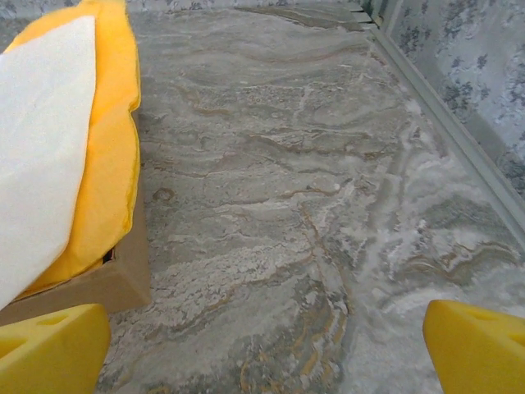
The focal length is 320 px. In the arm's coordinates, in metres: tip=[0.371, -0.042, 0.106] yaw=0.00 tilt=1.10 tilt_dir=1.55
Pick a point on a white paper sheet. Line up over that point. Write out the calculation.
White paper sheet: at (47, 73)
Going straight down, the gripper lands at: (260, 371)
Error right in the image ≈ -0.136 m
Error up in the image ≈ 0.157 m
Image right, in the arm's axes = (cos(yaw), sin(yaw)) = (cos(0.00), sin(0.00)) = (1.000, 0.000)
Image up, in the arm's axes = (-sin(yaw), cos(yaw)) = (0.000, 1.000)
Move = error right · image right + error up · image up = -0.136 · (1.000, 0.000) + 0.157 · (0.000, 1.000) = (-0.136, 0.157) m
Target = tip + move = (0.371, -0.042) + (-0.136, 0.157) = (0.235, 0.115) m
Length of the move = √((-0.136)² + 0.157²) = 0.208 m
Already lined up (within 0.02 m)? 0.208 ≥ 0.02, so no
